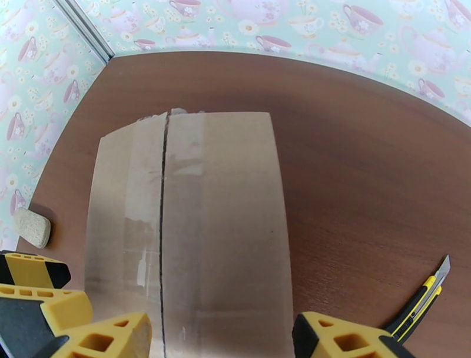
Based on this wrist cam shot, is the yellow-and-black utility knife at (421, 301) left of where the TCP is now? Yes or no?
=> No
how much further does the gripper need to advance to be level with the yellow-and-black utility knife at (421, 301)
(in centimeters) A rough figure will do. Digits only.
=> 6
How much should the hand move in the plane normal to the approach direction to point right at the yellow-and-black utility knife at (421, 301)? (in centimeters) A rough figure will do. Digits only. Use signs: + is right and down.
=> (23, 12)
